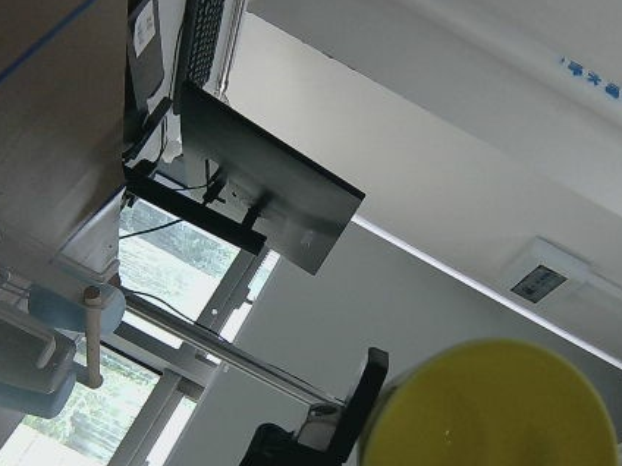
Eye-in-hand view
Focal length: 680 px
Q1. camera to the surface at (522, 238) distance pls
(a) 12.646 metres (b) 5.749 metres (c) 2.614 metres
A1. (c)

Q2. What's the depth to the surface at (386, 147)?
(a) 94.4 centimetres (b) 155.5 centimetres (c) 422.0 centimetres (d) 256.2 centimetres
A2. (d)

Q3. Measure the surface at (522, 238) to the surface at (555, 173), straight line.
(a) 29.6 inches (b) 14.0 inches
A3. (b)

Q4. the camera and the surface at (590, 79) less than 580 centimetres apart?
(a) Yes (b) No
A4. (a)

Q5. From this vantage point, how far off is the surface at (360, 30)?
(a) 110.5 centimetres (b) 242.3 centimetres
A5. (b)

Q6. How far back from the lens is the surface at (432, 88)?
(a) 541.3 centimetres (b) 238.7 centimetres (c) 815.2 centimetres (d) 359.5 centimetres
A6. (b)

